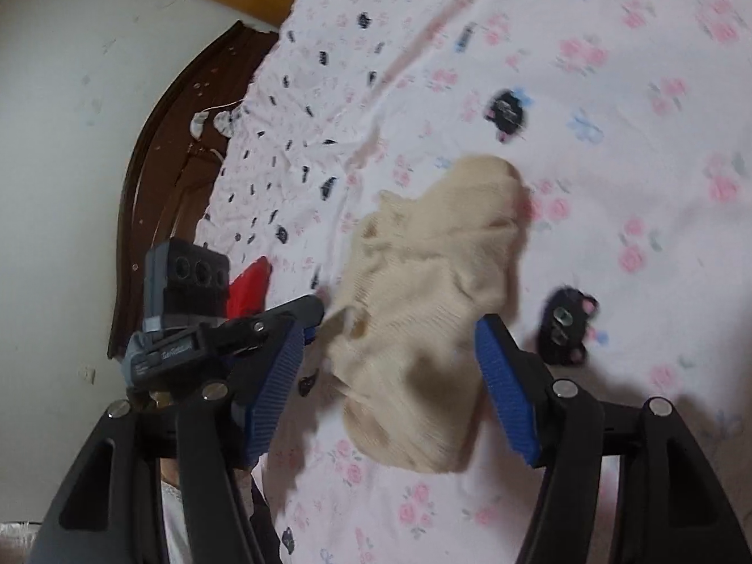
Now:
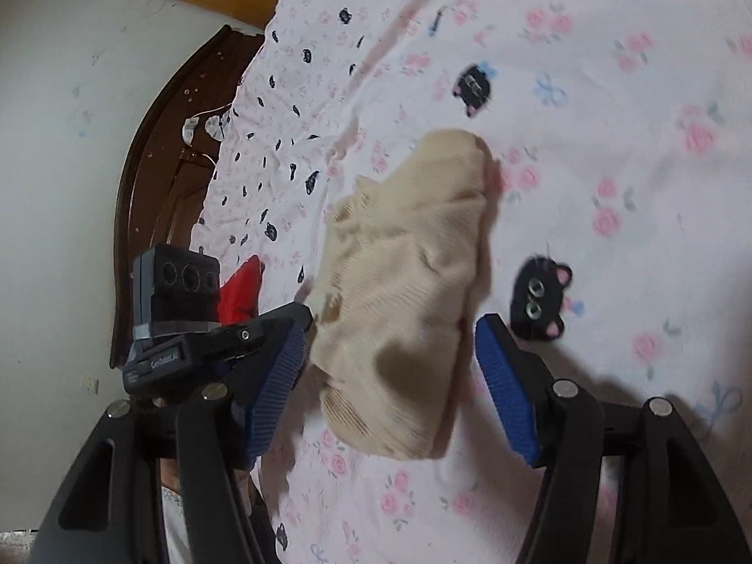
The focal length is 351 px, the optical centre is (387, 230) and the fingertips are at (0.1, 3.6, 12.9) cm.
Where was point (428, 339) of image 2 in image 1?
[460, 362]
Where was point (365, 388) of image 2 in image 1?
[393, 405]
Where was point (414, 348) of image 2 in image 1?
[446, 370]
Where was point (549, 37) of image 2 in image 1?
[584, 69]
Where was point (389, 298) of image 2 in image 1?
[420, 319]
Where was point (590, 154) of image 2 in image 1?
[621, 192]
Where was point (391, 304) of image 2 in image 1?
[422, 325]
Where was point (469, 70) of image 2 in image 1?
[503, 95]
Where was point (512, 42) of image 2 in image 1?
[546, 70]
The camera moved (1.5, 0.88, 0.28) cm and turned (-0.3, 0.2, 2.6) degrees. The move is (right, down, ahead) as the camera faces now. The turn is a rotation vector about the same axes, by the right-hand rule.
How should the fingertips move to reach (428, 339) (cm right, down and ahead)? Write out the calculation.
In image 1: (460, 362)
Lens distortion: too large to triangulate
Depth ≈ 13.3 cm
Right of the camera ≈ 1.6 cm
Down from the camera ≈ 4.3 cm
Offset = (right, down, depth) − fingertips = (1.6, 4.3, 13.3) − (0.1, 3.6, 12.9) = (1.5, 0.7, 0.4) cm
Between the fingers? yes
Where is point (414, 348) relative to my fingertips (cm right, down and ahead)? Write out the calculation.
In image 1: (446, 370)
Lens distortion: too large to triangulate
Depth ≈ 13.2 cm
Right of the camera ≈ 1.0 cm
Down from the camera ≈ 4.6 cm
Offset = (right, down, depth) − fingertips = (1.0, 4.6, 13.2) − (0.1, 3.6, 12.9) = (0.9, 1.0, 0.3) cm
Between the fingers? maybe
